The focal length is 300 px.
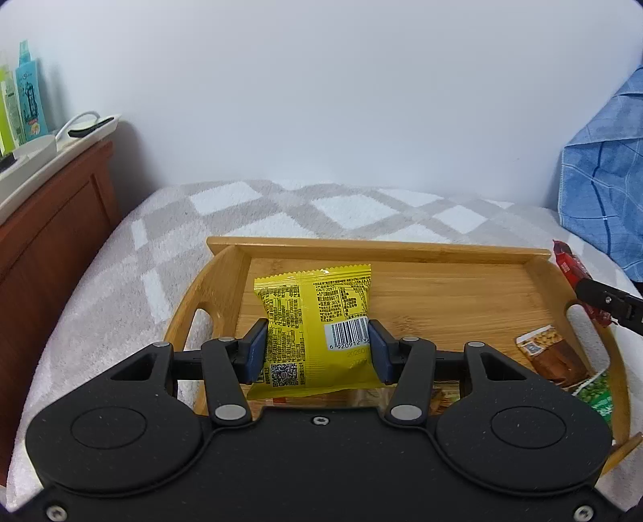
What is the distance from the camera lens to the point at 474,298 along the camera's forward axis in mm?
248

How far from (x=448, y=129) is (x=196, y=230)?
402 mm

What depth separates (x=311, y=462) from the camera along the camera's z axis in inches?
1.83

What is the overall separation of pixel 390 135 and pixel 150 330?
414mm

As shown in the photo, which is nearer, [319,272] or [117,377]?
[117,377]

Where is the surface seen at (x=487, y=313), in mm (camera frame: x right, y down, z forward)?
(149, 53, 235)

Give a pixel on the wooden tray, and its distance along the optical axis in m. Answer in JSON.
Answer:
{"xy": [378, 245], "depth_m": 0.277}

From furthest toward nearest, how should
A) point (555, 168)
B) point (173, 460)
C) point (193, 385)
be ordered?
point (555, 168) > point (193, 385) > point (173, 460)

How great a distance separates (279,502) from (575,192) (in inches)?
25.36

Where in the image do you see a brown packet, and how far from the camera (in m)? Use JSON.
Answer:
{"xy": [550, 353], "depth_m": 0.184}

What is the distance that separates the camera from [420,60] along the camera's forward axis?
354mm

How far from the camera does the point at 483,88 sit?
14.68 inches

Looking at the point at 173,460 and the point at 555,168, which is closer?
the point at 173,460

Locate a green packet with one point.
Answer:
(598, 395)

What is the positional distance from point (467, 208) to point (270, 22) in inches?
15.95

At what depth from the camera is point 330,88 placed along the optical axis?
387 millimetres

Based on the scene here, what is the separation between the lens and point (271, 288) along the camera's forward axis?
165 millimetres

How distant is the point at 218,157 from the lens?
17.73 inches

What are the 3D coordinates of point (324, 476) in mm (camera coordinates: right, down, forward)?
(1, 40, 43)

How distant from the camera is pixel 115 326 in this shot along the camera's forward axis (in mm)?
225

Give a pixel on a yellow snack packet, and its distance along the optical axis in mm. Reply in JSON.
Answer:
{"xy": [315, 317], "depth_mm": 153}
